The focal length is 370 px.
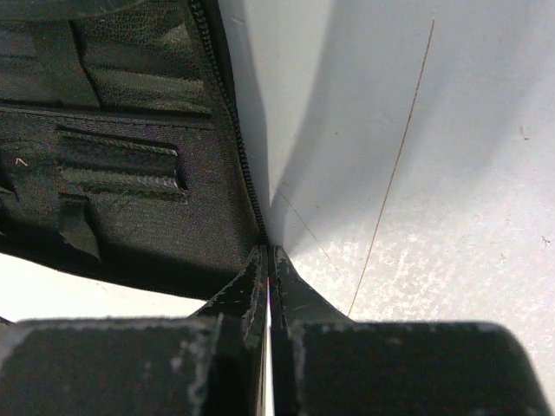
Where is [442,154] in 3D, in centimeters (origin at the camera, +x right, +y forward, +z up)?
(4.6, 10.5, 1.5)

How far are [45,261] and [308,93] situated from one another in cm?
16.8

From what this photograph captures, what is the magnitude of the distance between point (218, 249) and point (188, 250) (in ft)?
0.049

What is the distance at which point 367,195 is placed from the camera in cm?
12.1

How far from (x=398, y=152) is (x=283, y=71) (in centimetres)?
4.1

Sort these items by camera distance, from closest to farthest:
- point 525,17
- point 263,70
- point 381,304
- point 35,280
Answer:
point 525,17 → point 263,70 → point 381,304 → point 35,280

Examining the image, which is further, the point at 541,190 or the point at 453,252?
the point at 453,252

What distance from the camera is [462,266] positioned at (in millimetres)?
124

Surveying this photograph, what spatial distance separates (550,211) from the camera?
104 millimetres

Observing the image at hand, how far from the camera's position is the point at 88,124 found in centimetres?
13.6

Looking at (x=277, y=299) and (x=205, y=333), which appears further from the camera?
(x=277, y=299)

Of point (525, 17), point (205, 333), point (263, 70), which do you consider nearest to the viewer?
point (205, 333)

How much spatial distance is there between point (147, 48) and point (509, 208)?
116mm

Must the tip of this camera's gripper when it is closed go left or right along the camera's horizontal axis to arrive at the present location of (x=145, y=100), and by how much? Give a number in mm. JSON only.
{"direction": "left", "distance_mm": 41}

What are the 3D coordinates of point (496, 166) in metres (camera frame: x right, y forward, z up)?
(0.060, 0.102, 0.011)

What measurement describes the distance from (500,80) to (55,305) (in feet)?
0.947

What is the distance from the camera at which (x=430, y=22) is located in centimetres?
8.8

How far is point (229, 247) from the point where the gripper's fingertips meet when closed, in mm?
17

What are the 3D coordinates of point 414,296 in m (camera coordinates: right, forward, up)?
(0.051, 0.138, -0.033)

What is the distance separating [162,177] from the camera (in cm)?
13.4

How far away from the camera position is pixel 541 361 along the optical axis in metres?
0.135

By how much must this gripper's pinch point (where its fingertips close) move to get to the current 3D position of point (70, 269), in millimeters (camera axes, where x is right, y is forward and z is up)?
(-104, 41, -14)

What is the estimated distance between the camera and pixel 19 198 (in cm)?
17.9

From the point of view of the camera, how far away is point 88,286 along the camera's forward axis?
0.735 ft

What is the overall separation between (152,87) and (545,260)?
0.437 ft

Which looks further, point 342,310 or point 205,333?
point 342,310

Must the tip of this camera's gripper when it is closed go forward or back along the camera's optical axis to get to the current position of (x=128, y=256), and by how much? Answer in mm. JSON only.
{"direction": "forward", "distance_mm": 25}
